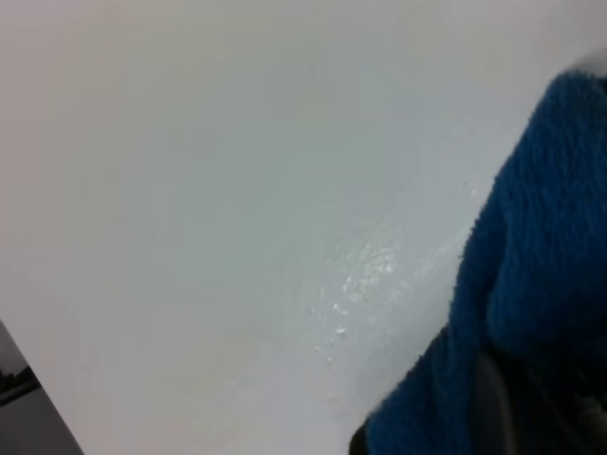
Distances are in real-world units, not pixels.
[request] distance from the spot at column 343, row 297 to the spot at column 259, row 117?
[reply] 5.2 cm
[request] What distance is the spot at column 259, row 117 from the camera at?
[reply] 15.1 cm
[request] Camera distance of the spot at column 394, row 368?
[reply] 15.0 cm
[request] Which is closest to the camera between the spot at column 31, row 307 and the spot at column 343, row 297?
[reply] the spot at column 343, row 297
